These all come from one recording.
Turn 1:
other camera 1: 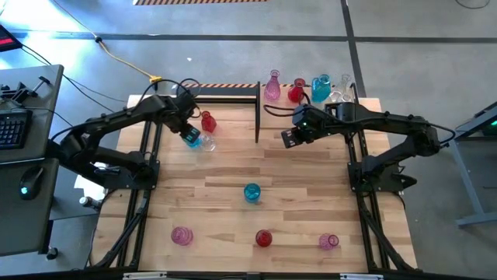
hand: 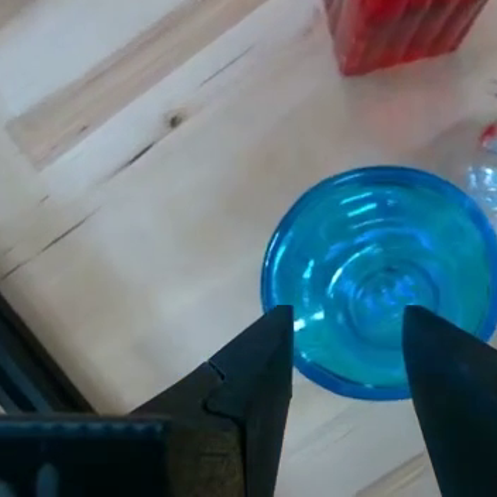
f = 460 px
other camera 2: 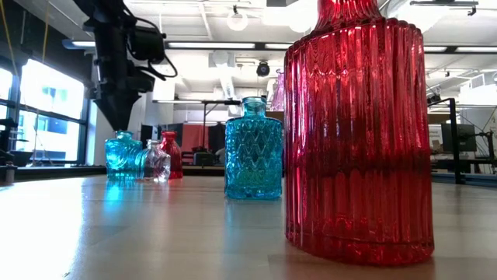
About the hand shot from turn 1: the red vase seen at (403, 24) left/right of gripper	right
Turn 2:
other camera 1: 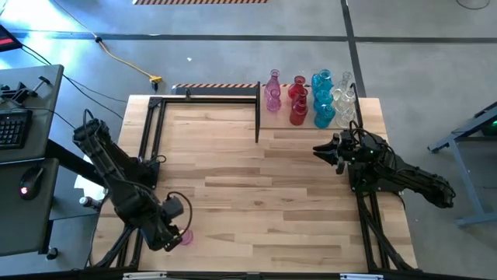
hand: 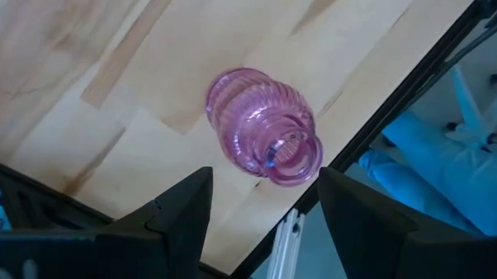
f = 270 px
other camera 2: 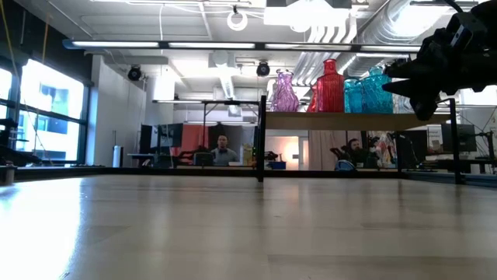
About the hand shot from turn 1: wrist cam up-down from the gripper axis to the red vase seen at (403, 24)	0.073 meters up
